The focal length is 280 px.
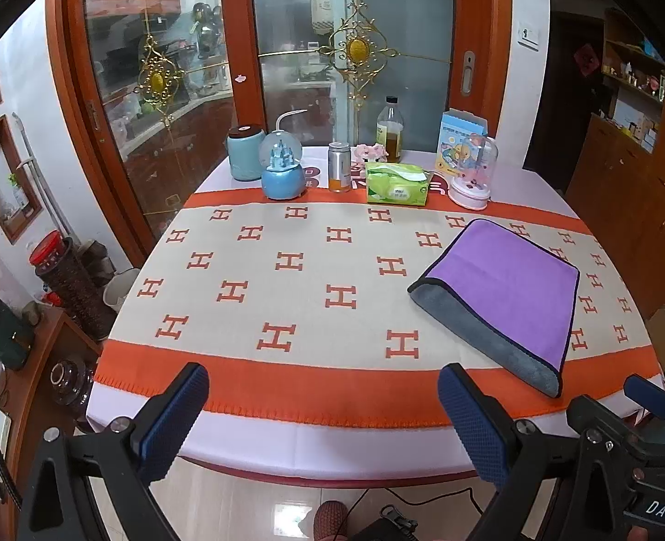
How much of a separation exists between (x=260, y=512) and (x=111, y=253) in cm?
147.3

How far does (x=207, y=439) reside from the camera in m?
0.276

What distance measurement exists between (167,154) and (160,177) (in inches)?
5.00

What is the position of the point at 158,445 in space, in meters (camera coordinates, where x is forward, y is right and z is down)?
(0.061, -0.052, 0.052)

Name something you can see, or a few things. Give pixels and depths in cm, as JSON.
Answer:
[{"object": "purple towel", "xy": [508, 292], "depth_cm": 43.0}, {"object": "blue jar", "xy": [245, 153], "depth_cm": 65.0}, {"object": "table", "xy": [304, 439], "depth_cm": 28.5}]

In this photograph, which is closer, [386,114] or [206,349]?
[206,349]

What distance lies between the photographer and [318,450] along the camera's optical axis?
0.276 meters

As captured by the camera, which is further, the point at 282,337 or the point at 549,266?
the point at 549,266

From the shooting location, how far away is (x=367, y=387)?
13.06 inches

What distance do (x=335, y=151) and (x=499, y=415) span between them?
60.6 cm

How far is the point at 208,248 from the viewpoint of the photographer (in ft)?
1.700

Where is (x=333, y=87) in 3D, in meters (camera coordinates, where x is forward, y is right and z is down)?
(0.775, 0.010, -0.590)

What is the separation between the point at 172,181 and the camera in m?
1.045

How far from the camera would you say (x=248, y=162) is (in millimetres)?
670

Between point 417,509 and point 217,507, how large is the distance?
2.436 feet

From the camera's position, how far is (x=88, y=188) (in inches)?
36.43

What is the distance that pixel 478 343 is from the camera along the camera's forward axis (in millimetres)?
360

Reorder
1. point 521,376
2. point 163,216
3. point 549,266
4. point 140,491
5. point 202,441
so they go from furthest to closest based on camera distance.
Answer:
point 163,216, point 549,266, point 521,376, point 202,441, point 140,491
